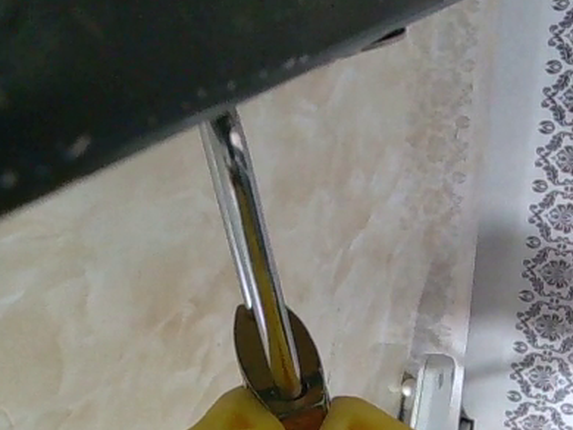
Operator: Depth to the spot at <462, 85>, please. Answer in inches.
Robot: I'd estimate 16.7 in.
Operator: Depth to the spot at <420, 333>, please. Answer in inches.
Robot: I'd estimate 16.3 in.
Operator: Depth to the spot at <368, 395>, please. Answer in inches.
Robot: I'd estimate 13.0 in.
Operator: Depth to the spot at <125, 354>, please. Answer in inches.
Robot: I'd estimate 6.1 in.
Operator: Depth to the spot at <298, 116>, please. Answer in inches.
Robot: I'd estimate 8.6 in.
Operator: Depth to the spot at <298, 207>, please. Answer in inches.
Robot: I'd estimate 9.0 in.
